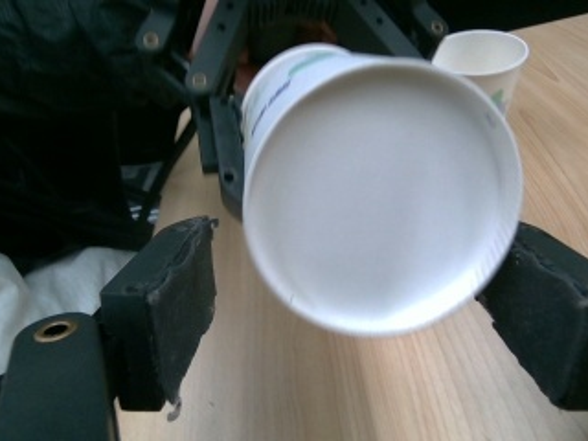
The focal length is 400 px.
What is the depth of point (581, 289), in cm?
6.5
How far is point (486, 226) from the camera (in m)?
0.075
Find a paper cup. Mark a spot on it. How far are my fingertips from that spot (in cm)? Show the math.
Where the fingertips would meet: at (344, 250), depth ≈ 11.2 cm
Paper cup: at (383, 179), depth ≈ 8.1 cm
Forward = object depth - fingertip depth = 8.1 - 11.2 = -3.1 cm
Right of the fingertips ≈ 0.5 cm
Down from the fingertips ≈ -1.7 cm
Total distance = √(forward² + right² + down²) = √((-3.1)² + 0.5² + (-1.7)²) = 3.6 cm
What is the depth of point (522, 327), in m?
0.079
